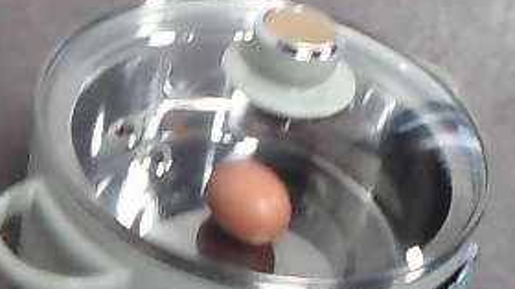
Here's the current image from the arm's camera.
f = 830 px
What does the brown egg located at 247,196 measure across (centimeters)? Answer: Approximately 4.7 cm.
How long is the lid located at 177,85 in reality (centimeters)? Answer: I make the lid located at 177,85 about 23.5 cm.
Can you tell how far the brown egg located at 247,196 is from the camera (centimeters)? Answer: About 48.4 cm from the camera.
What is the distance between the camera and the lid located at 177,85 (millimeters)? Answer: 487 mm from the camera.
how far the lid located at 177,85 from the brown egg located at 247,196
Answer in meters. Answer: I'd say 0.076 m.
